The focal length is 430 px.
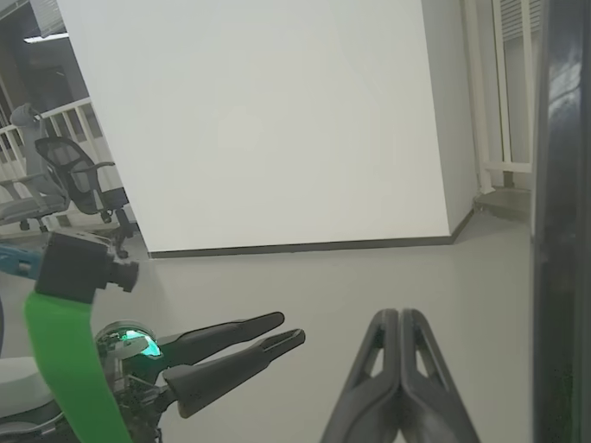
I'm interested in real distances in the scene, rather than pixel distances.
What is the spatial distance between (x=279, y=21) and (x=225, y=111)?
553mm

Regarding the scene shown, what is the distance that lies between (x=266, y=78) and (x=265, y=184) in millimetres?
522

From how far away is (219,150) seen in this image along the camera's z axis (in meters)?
2.551

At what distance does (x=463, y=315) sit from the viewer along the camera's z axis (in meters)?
1.294

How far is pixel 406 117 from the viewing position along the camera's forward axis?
1.814m

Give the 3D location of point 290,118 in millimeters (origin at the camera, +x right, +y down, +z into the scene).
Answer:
(-18, -505, 2266)

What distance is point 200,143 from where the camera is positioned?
2557mm

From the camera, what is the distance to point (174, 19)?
2.304 meters

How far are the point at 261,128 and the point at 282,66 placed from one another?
339 mm

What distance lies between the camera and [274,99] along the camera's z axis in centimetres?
228.4

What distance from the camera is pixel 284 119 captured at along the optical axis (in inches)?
90.24

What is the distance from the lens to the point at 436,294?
1532 millimetres

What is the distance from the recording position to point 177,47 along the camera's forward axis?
238.1cm

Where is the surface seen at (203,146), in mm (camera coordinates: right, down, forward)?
(-493, -399, 2568)

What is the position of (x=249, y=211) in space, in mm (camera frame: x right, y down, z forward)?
(-252, -49, 2478)
